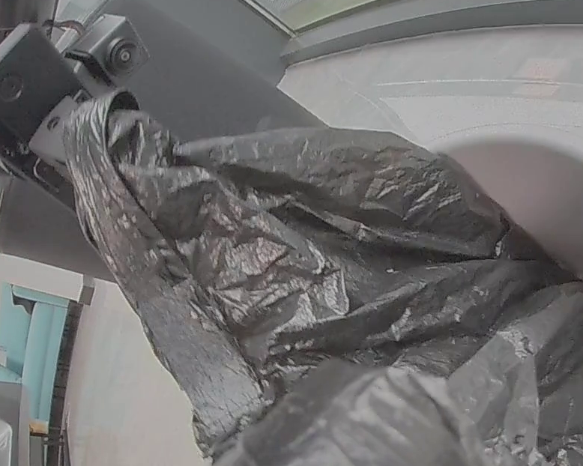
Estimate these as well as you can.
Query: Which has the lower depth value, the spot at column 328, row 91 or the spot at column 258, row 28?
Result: the spot at column 328, row 91
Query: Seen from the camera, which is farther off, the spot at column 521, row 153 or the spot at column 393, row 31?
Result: the spot at column 393, row 31
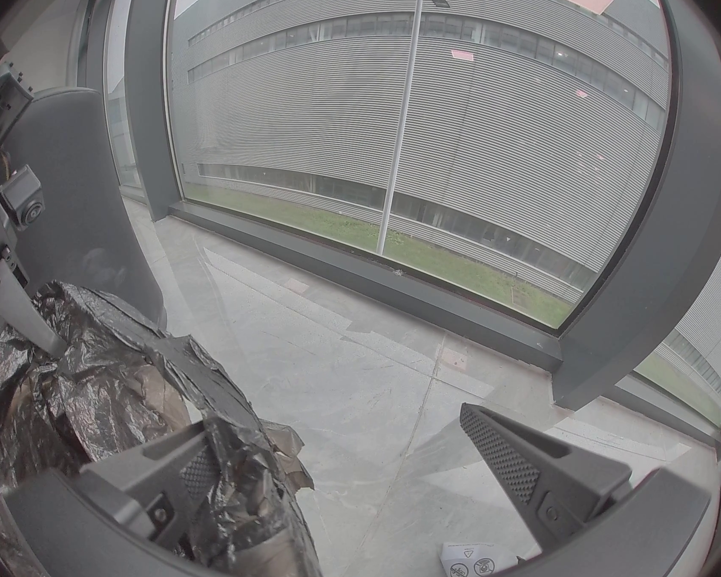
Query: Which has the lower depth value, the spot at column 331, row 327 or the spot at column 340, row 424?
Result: the spot at column 340, row 424
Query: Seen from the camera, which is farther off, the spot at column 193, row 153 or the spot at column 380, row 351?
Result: the spot at column 193, row 153
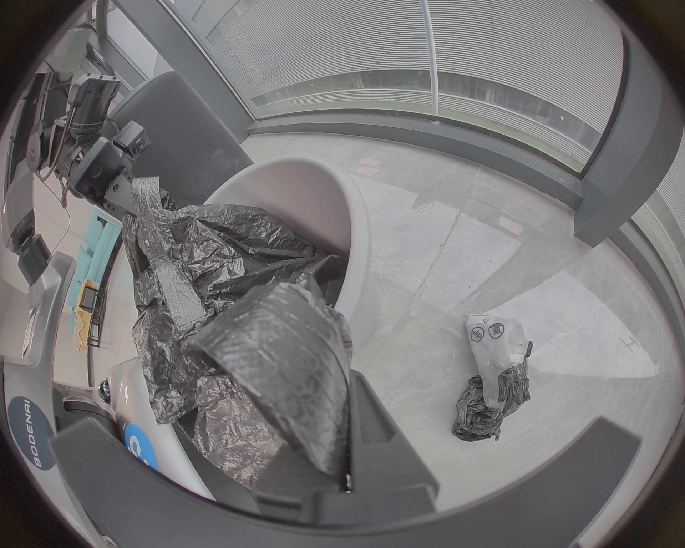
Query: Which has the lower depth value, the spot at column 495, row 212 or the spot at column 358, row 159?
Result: the spot at column 495, row 212
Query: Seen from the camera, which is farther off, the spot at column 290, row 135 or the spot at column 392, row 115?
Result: the spot at column 290, row 135
